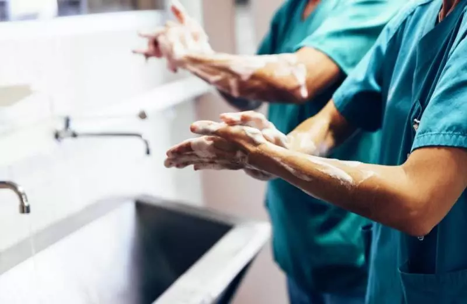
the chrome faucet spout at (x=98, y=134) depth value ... 157.7 centimetres.
